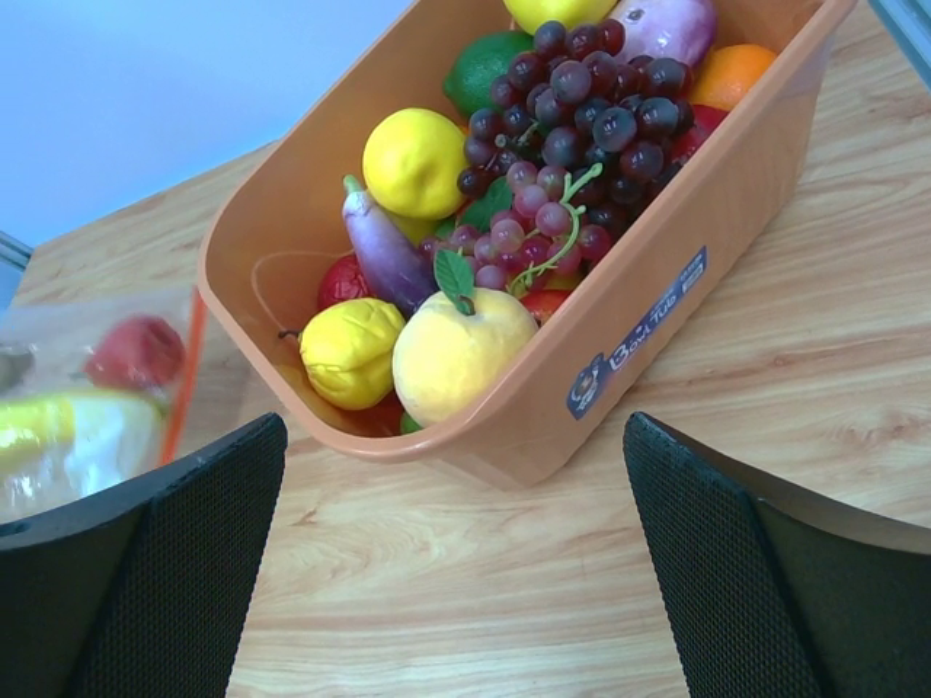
**Question:** Looking at this image, which object is farther from the gripper's fingertips: the orange bin at column 277, row 236 or the printed label at column 589, row 384?
**Answer:** The orange bin

**Question:** Judging by the photo, are the gripper fingertips left of the lemon at column 412, row 156 or right of it?
**Answer:** Right

**Question:** Using the lemon at column 412, row 156 as the anchor, which vertical direction in the image is the printed label at column 589, row 384? Answer up or down.
**Answer:** Down

